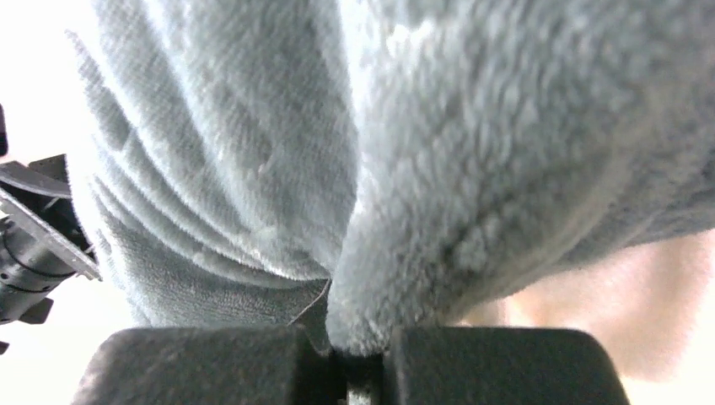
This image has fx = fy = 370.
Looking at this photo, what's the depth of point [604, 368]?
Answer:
About 0.032 metres
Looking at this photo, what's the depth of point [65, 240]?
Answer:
About 0.251 metres
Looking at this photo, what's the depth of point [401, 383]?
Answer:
About 0.031 metres
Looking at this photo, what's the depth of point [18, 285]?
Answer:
About 0.283 metres
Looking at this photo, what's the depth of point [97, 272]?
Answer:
About 0.259 metres
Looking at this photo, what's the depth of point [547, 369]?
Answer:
About 0.032 metres
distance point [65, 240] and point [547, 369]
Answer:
About 0.313 metres
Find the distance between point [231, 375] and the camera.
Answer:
About 0.031 metres
